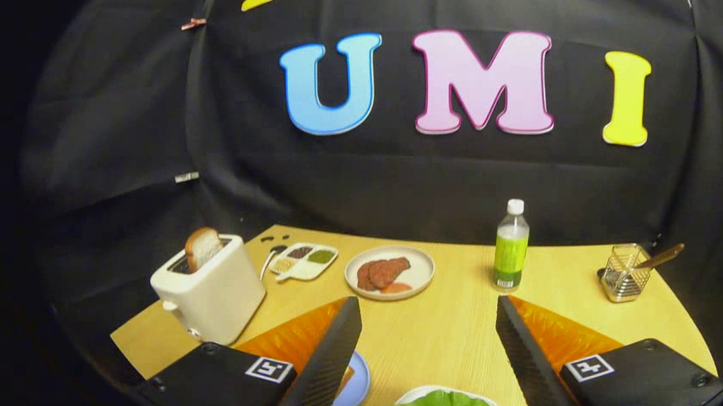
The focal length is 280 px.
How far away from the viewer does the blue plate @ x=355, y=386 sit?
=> 313 millimeters
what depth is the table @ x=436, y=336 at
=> 404 millimeters
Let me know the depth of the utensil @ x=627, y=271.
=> 338 millimeters
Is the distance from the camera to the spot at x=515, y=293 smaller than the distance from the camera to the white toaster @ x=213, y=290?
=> nope
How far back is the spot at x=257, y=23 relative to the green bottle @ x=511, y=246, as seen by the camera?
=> 321 millimeters
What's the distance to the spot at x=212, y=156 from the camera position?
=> 1004 millimeters
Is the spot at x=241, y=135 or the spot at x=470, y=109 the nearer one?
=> the spot at x=470, y=109
